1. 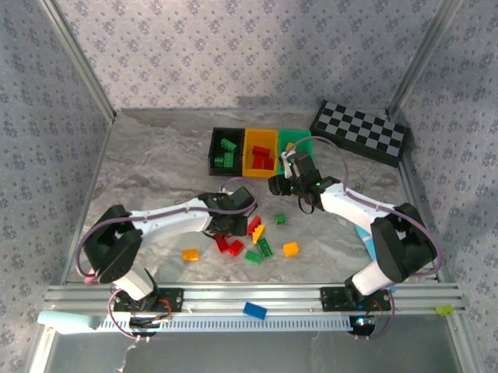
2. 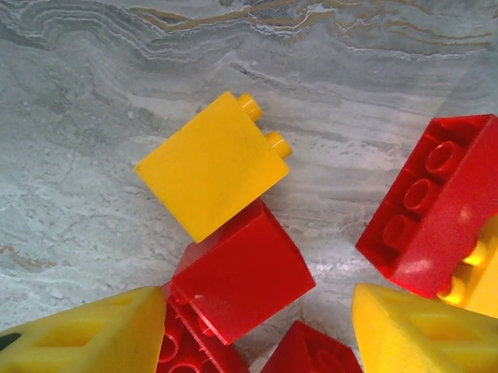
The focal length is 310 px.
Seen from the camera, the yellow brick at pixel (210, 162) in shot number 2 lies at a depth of 9.5 centimetres.
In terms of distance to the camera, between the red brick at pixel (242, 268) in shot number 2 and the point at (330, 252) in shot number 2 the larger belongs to the point at (330, 252) in shot number 2.
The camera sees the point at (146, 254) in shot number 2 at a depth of 13.2 centimetres.
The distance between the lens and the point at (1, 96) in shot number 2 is 11.9 centimetres.
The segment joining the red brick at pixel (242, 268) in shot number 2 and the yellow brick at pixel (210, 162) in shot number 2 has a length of 3.7 centimetres.
